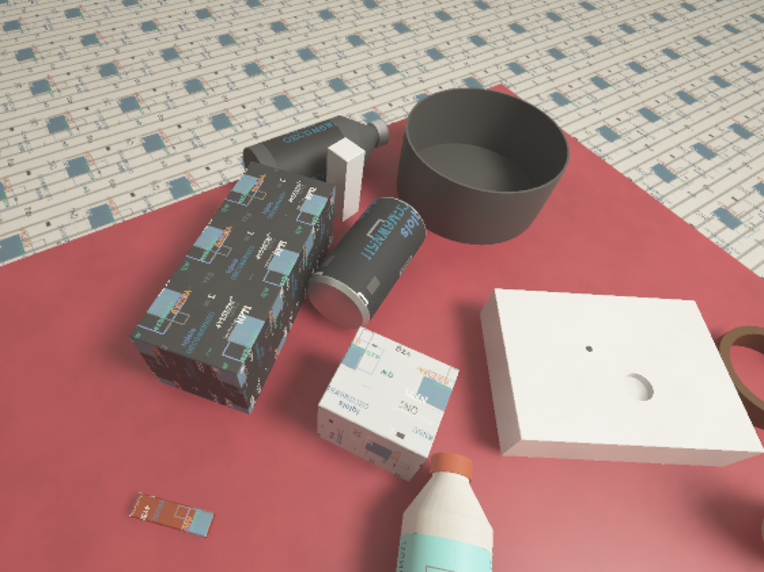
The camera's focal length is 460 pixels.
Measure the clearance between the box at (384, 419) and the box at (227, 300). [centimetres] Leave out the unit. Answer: 5.8
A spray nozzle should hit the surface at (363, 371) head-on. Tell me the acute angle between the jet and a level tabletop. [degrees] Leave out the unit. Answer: 90
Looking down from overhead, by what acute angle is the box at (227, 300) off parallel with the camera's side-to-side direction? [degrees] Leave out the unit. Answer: 74
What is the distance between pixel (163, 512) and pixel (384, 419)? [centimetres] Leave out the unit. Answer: 17.3
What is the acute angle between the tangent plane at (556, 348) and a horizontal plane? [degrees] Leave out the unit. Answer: 0
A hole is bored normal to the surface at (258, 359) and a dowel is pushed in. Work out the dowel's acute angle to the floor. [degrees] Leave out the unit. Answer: 0
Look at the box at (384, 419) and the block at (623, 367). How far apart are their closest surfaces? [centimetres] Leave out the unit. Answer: 4.9
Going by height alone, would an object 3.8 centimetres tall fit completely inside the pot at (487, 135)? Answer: yes
